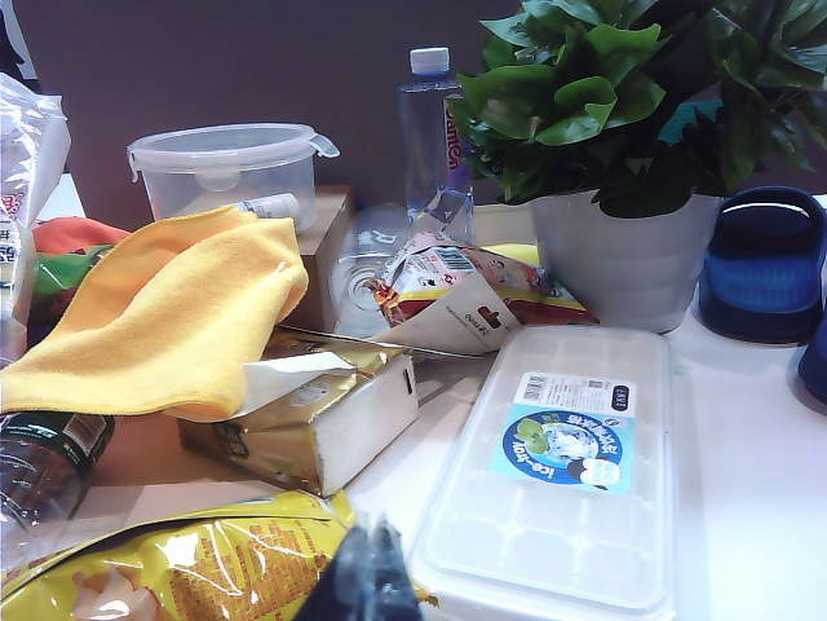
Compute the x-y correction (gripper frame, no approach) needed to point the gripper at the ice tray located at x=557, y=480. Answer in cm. 7.5 centimeters to the right and 15.0 centimeters down
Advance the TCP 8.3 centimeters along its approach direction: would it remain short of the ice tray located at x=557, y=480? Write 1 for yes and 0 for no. 1
